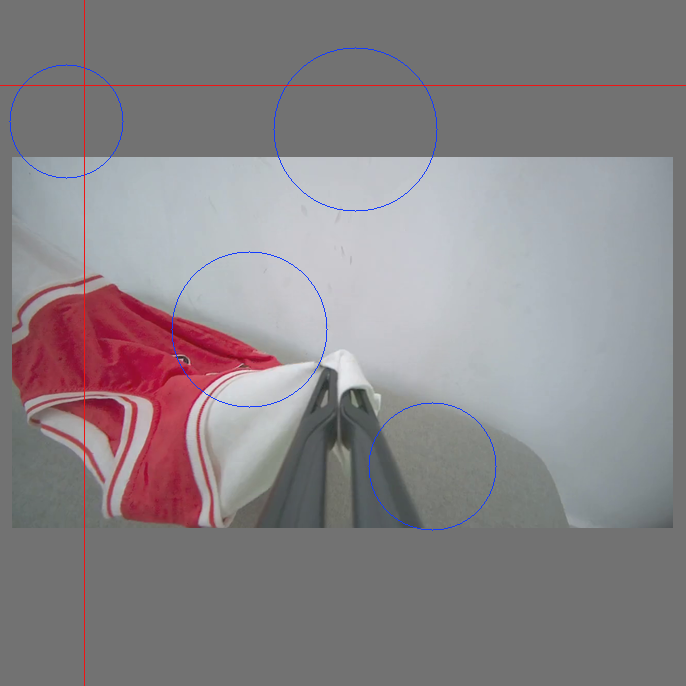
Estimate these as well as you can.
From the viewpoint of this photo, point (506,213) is 36.2 centimetres away.
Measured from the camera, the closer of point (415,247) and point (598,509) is point (415,247).
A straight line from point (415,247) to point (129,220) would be 64.4 centimetres long.
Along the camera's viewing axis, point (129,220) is 57.3 centimetres out.
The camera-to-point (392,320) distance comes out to 51.5 centimetres.
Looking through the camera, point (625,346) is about 40.0 centimetres away.
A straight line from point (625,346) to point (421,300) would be 34.3 centimetres long.
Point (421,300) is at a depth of 47.4 centimetres.
